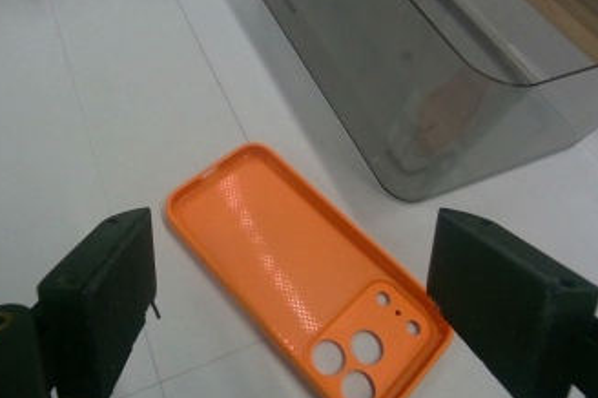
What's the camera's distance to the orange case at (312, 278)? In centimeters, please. 21.4 cm
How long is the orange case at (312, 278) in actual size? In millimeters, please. 157 mm
